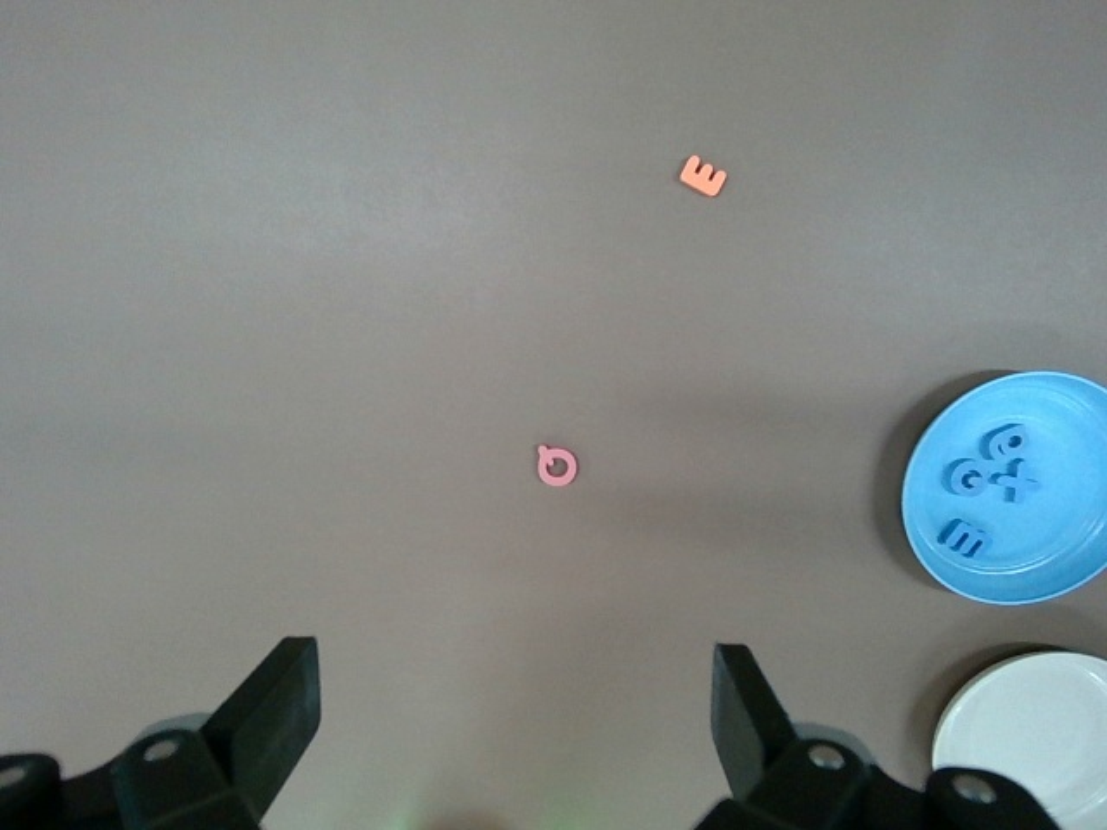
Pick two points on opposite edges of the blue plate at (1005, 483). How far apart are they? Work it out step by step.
True span ≈ 19.5 cm
Edges: (1004, 377), (1004, 604)
Span in pixels = 604 − 377 = 227 px
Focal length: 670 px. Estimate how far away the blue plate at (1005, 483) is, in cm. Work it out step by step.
Depth = focal length × true span / span in pixels = 670 × 19.5 / 227 = 57.6 cm
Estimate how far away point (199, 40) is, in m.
0.508
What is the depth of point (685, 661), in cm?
60.2
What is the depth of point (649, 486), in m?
0.571
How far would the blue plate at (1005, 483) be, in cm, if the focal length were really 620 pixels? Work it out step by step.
Depth = focal length × true span / span in pixels = 620 × 19.5 / 227 = 53.3 cm
